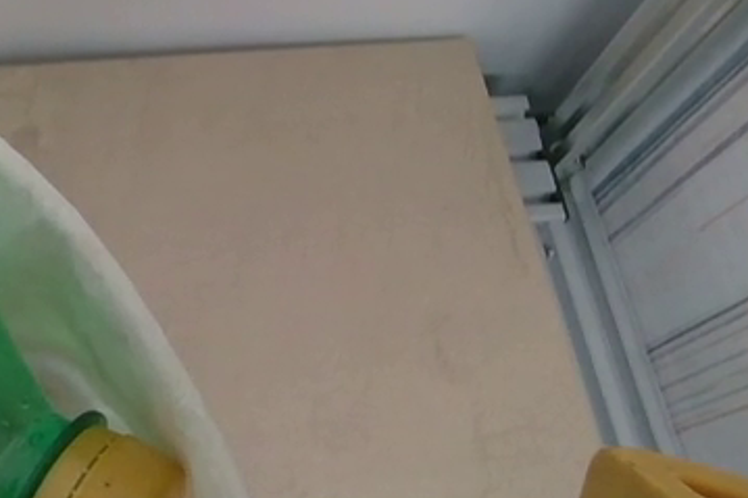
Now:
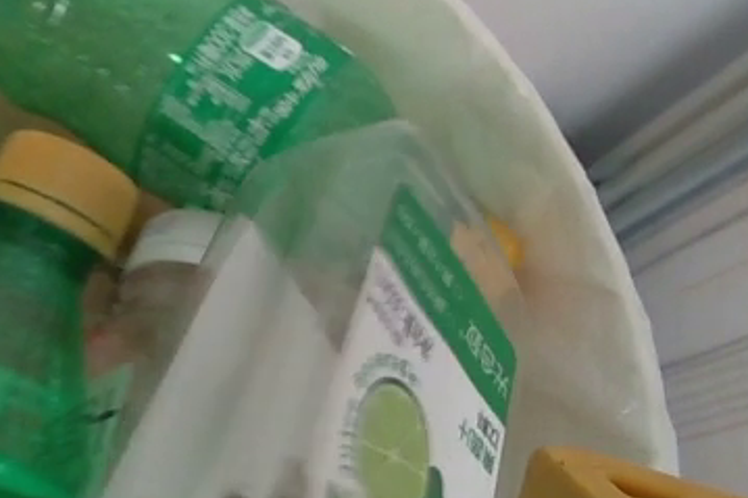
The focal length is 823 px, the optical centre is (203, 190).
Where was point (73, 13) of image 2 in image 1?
out of view
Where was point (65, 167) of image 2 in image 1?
out of view
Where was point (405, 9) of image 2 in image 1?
out of view
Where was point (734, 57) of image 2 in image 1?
out of view
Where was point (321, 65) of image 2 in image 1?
out of view
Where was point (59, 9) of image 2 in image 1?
out of view
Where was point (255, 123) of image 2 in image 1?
out of view
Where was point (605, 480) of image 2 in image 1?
on the gripper
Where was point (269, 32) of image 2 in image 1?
out of view
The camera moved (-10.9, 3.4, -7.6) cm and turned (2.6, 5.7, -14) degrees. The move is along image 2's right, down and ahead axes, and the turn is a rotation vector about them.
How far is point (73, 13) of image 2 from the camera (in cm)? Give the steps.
Same point in image 1: out of view, so can't triangulate
Depth by eye ~ 20.2 cm
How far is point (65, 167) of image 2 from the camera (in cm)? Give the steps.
Same point in image 1: out of view, so can't triangulate
Depth by eye ~ 16.1 cm
